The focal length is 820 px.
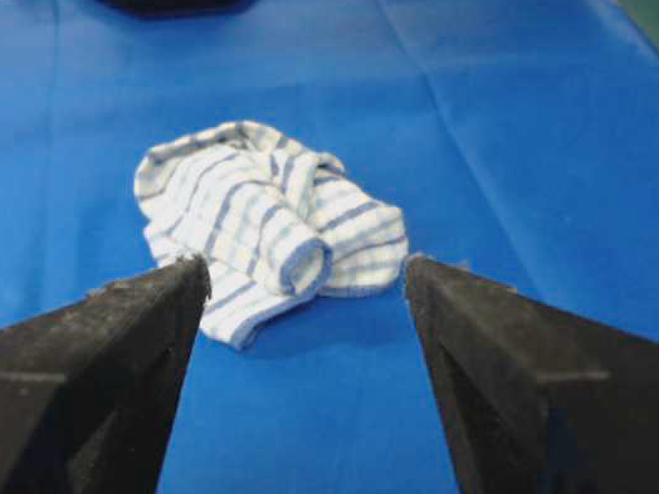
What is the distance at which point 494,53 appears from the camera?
2.168 ft

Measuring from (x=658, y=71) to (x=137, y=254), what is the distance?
42.5 centimetres

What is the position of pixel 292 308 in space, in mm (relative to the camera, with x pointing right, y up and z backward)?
(-20, -33, -440)

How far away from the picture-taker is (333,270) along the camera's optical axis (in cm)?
44.2

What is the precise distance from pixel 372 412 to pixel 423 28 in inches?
16.09

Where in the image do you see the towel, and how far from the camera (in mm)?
[265,220], 408 mm

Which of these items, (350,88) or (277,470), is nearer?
(277,470)

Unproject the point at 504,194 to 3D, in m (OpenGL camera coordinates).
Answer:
(0.111, 0.033, -0.519)

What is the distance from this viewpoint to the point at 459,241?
484 millimetres

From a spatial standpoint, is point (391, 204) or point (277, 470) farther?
point (391, 204)

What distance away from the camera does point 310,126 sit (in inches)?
22.82

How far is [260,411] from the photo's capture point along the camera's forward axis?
38.9cm

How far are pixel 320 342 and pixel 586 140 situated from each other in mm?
263

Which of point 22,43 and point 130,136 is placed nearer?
point 130,136

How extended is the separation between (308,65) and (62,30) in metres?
0.224

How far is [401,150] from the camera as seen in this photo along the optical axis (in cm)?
55.7

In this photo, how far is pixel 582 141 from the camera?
0.565m

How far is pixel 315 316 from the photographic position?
17.19 inches
